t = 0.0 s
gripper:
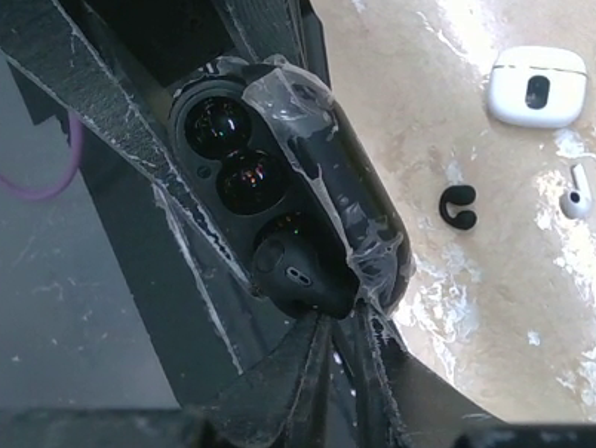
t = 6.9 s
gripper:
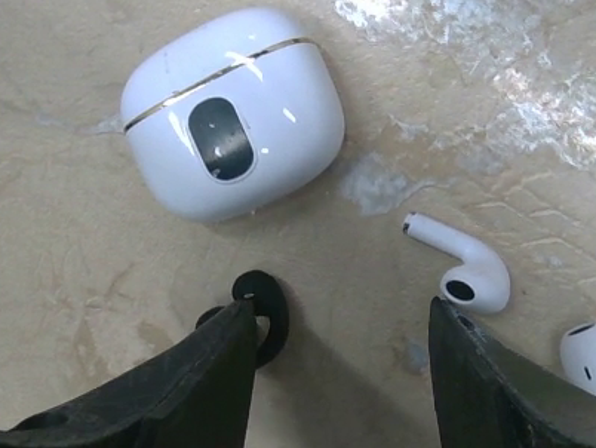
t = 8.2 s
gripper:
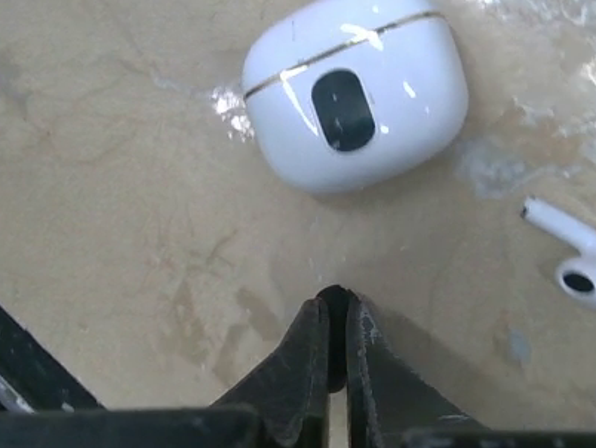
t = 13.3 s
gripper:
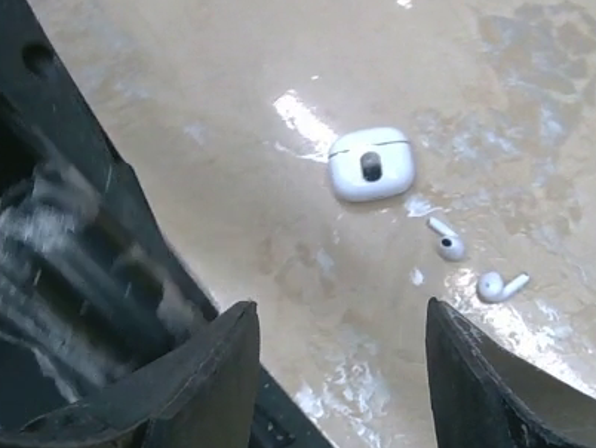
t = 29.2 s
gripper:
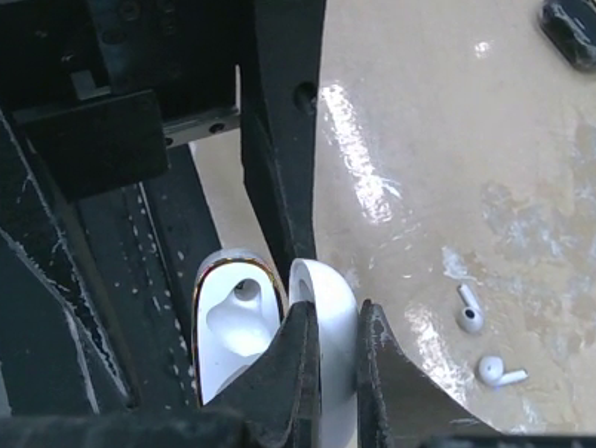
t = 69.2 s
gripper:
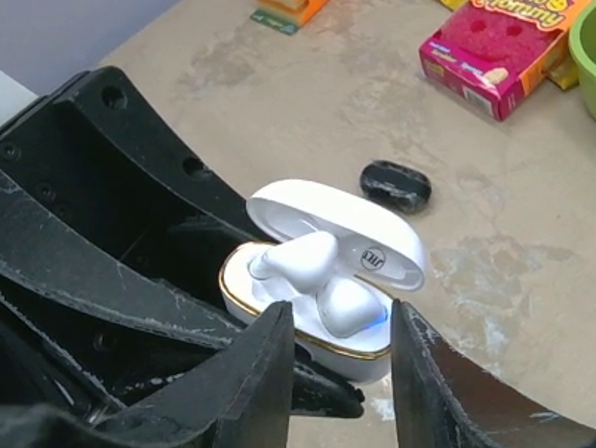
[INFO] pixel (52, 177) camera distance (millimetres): 181
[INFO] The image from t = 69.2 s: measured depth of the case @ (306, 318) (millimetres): 151
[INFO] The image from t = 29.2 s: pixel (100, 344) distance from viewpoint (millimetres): 172
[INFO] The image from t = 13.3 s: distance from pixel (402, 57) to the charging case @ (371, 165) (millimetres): 92
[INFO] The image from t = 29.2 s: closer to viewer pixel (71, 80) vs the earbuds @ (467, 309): pixel (71, 80)
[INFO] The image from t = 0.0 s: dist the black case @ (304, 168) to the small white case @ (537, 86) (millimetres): 247
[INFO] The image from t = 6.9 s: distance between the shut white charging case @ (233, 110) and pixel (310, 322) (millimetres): 61
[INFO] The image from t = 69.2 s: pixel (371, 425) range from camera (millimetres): 432
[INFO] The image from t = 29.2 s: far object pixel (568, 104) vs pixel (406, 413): pixel (568, 104)
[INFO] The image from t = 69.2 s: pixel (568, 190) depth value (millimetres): 494
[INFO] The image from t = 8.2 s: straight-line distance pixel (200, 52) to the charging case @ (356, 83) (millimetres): 62
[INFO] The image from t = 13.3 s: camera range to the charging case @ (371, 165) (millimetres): 359
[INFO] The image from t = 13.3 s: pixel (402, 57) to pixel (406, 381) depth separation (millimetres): 55
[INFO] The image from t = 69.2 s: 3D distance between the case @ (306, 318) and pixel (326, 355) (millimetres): 12
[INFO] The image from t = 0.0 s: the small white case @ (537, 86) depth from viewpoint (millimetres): 316
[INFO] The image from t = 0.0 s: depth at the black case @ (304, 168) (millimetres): 117
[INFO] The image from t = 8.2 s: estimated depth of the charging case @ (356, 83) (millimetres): 131
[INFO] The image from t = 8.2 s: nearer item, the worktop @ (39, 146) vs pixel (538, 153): pixel (538, 153)
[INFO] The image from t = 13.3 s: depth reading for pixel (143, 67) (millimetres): 437
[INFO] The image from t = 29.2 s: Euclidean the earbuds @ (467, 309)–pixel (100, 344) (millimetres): 247
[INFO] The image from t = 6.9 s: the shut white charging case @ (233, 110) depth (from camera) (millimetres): 135
